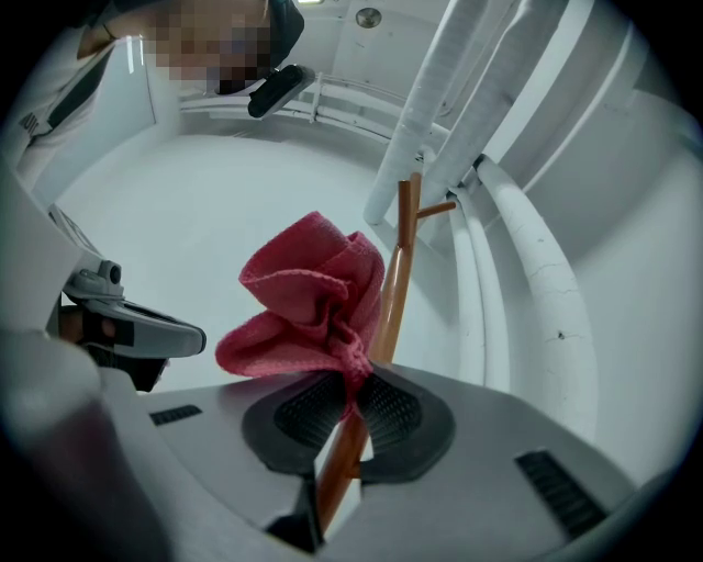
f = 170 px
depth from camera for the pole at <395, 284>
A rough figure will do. 20 cm.
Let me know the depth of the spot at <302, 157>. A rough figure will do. 100 cm.
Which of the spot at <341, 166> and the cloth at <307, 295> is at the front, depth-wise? The cloth at <307, 295>.
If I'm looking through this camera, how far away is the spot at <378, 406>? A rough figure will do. 8 cm.
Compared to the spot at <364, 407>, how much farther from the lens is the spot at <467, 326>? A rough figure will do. 22 cm.
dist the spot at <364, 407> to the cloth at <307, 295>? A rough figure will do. 8 cm.
